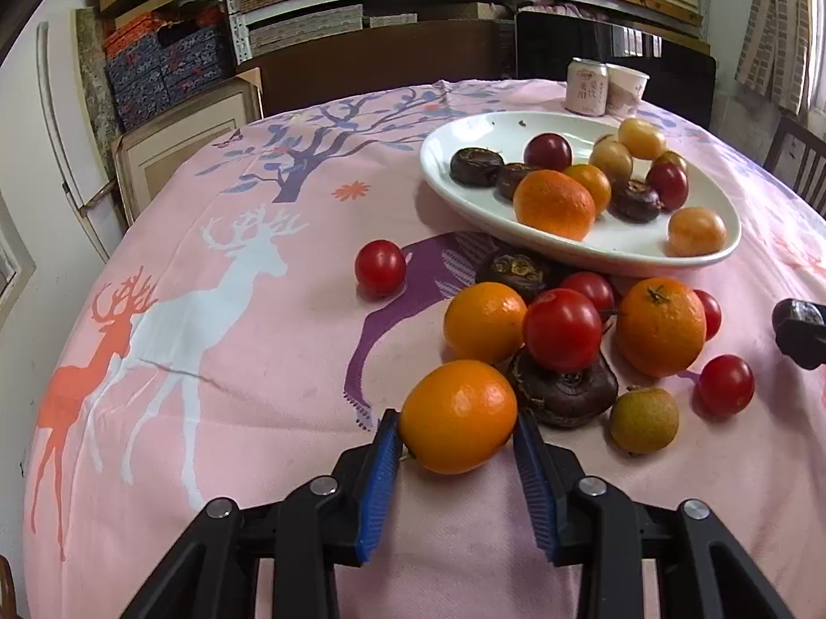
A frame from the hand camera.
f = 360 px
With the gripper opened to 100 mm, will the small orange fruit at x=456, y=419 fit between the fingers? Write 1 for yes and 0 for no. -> 1
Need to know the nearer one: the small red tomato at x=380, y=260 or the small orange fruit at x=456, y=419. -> small orange fruit
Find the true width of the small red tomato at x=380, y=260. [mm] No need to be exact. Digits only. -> 26
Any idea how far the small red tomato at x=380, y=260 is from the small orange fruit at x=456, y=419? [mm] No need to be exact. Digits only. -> 104
